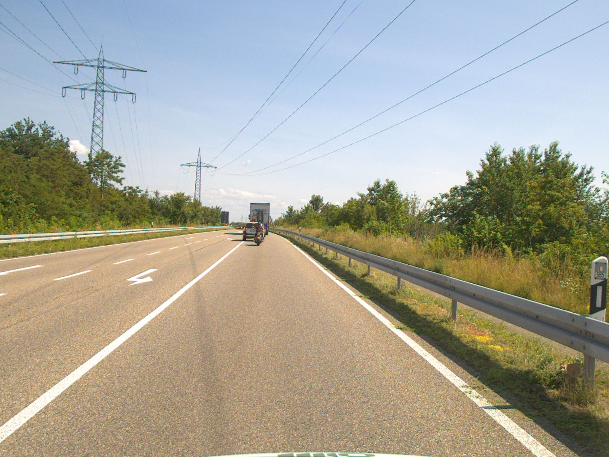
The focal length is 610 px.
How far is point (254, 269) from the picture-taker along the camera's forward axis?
20.0m

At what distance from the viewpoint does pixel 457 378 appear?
622cm

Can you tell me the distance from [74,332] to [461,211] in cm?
3623

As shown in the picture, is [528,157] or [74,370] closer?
[74,370]

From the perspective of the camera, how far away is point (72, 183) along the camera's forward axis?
60.7 metres

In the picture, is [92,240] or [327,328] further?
[92,240]

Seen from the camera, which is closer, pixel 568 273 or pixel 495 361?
pixel 495 361

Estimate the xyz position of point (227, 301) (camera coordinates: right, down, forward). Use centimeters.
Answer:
(-150, 136, 1198)

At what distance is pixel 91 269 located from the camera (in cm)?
1852

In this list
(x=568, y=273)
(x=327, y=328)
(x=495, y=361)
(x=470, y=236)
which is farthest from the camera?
(x=470, y=236)

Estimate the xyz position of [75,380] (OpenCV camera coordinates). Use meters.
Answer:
(-2.20, 1.40, 5.88)

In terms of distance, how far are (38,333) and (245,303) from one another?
428cm

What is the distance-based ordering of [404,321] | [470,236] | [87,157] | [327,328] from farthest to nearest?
[87,157] > [470,236] > [404,321] > [327,328]

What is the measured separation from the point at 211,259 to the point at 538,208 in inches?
516

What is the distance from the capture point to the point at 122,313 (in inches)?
397

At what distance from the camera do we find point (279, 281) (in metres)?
16.2

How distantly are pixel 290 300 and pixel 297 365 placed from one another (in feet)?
18.0

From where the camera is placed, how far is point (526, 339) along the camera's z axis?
867 centimetres

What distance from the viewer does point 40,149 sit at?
5712 cm

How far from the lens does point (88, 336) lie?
318 inches

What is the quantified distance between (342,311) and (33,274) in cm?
965

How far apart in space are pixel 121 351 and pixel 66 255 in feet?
64.1

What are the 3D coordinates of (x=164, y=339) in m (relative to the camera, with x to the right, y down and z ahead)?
(-1.85, 1.41, 8.10)
